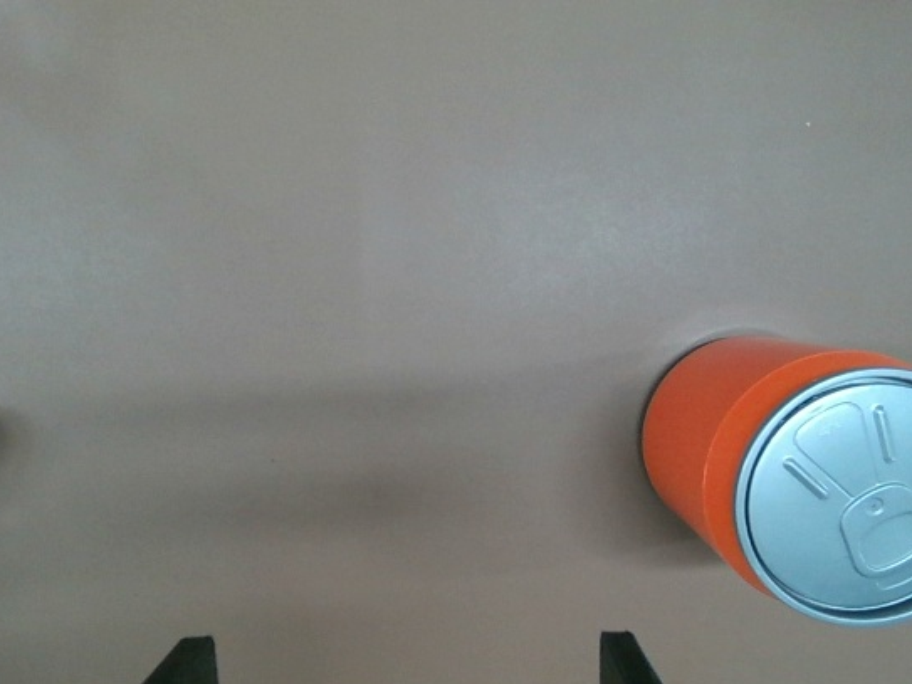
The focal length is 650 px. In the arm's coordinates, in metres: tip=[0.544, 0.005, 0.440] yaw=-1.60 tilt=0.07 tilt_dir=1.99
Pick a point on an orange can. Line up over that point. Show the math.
Orange can: at (827, 466)
Where the gripper would land: (467, 399)
Error right in the picture ~ 0.229 m
Error up in the picture ~ -0.014 m
Picture right, in the arm's axes = (cos(yaw), sin(yaw)) = (cos(-1.60), sin(-1.60)) = (-0.029, -1.000)
Picture up, in the arm's axes = (-sin(yaw), cos(yaw)) = (1.000, -0.029)
Move = error right * picture right + error up * picture up = 0.229 * (-0.029, -1.000) + (-0.014) * (1.000, -0.029) = (-0.021, -0.229) m
Target = tip + move = (0.544, 0.005) + (-0.021, -0.229) = (0.523, -0.224) m
Length of the move = sqrt((-0.021)**2 + (-0.229)**2) = 0.230 m
Lined up already (within 0.02 m)? 0.230 >= 0.02, so no
